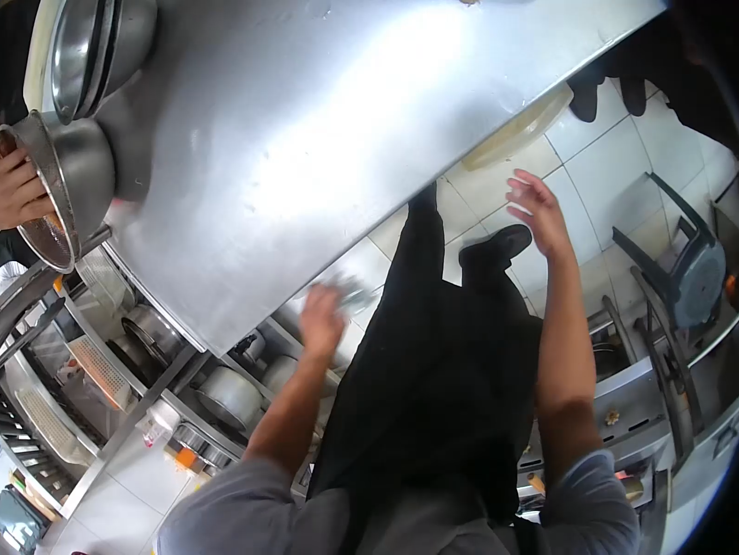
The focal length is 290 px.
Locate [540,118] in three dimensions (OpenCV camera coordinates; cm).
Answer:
(38.1, -33.7, 45.9)

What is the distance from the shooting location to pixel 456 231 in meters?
1.019

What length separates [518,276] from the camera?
1307 millimetres

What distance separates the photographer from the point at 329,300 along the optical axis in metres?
0.499

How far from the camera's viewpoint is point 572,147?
2.310 ft

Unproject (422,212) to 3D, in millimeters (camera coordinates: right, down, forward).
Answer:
(166, -198, 845)

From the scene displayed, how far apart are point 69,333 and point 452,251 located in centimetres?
153.2

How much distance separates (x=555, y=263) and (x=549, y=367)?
0.154 metres

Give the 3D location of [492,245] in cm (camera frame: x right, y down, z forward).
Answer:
(44.9, -11.6, 96.2)

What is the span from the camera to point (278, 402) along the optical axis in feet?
1.396

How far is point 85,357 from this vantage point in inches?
23.17

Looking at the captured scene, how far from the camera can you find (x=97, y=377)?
0.585 meters

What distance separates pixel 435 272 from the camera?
775 millimetres

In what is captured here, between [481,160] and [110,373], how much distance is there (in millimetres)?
1294

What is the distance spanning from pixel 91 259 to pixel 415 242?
52.53 inches

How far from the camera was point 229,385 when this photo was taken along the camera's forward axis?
0.995m
